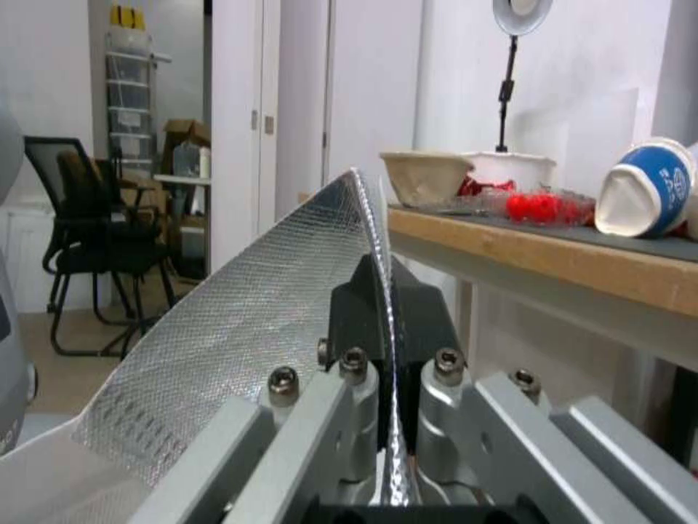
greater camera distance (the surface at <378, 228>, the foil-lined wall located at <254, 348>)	foil-lined wall located at <254, 348>
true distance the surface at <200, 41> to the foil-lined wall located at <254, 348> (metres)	4.426
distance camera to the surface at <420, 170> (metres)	0.566
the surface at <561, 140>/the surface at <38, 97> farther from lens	surface at <38, 97>
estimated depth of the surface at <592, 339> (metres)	0.892
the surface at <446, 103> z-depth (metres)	1.365
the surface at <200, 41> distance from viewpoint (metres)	3.857
